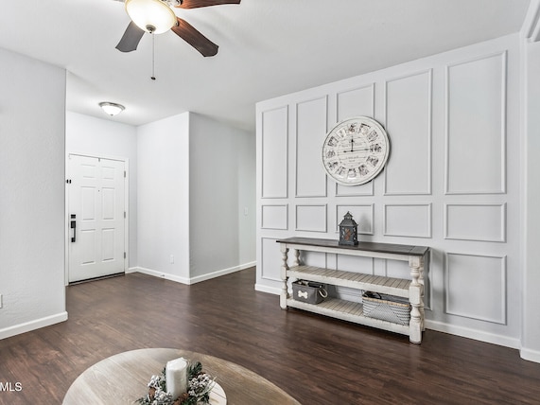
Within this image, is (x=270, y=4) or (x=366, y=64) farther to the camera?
(x=366, y=64)

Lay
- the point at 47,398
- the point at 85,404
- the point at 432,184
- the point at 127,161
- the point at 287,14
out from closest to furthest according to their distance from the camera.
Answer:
the point at 85,404 → the point at 47,398 → the point at 287,14 → the point at 432,184 → the point at 127,161

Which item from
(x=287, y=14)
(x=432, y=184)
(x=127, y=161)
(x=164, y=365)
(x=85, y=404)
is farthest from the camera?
(x=127, y=161)

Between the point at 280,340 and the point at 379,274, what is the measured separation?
130cm

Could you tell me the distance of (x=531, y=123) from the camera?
2.41 metres

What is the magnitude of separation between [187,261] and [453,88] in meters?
4.00

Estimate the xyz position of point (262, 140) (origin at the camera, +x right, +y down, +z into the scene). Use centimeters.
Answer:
(-12, -88, 418)

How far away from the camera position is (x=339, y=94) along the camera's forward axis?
11.6ft

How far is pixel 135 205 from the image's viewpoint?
5.35m

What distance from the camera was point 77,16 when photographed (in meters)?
2.21

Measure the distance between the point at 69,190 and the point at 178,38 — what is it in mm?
3259

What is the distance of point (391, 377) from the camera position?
2137mm

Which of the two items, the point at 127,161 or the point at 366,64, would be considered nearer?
the point at 366,64

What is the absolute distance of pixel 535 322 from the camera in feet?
7.85

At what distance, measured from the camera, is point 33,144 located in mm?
2803

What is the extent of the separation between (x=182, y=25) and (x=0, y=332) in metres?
3.08

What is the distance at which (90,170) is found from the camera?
469cm

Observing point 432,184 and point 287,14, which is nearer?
point 287,14

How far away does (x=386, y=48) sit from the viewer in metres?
2.83

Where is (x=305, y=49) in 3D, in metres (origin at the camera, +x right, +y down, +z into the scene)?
(0.34, -1.46, 2.83)

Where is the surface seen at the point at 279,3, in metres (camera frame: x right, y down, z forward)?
(0.07, -1.47, 2.17)

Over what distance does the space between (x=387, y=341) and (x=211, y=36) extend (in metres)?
3.13

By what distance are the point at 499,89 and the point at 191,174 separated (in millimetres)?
3849
